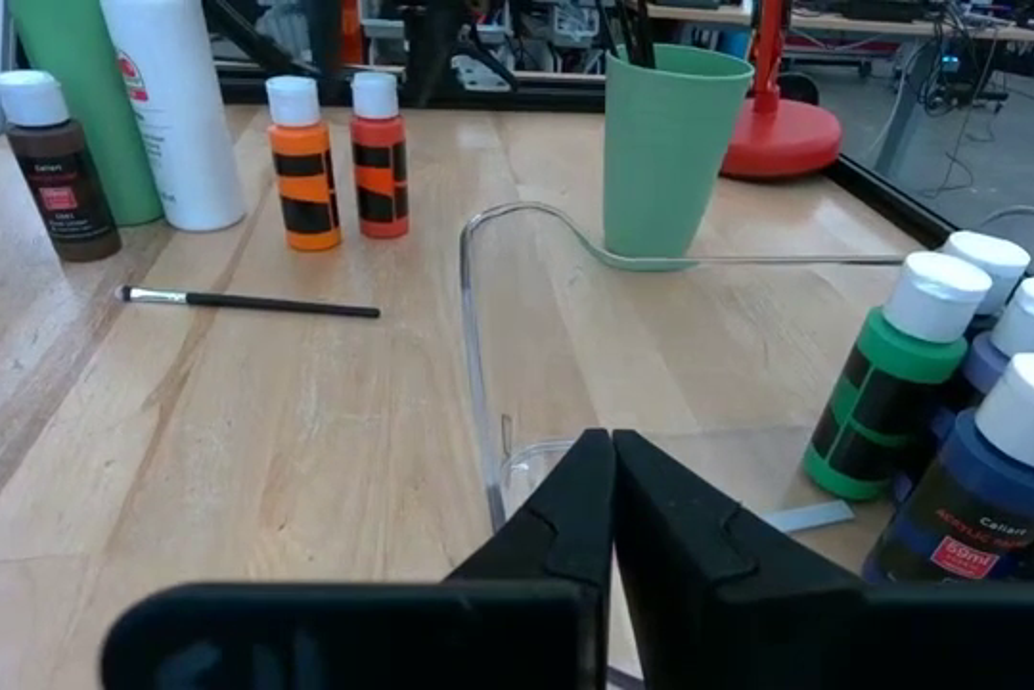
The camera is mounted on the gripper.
Question: Say someone nudges the green cup straight toward the middle of the picture. Would it slide right or left?
Answer: Left

Question: To push the brown bottle at [48, 142] toward the green cup, should I put my hand on the left or right side of the brown bottle at [48, 142], as seen from the camera?
Answer: Left

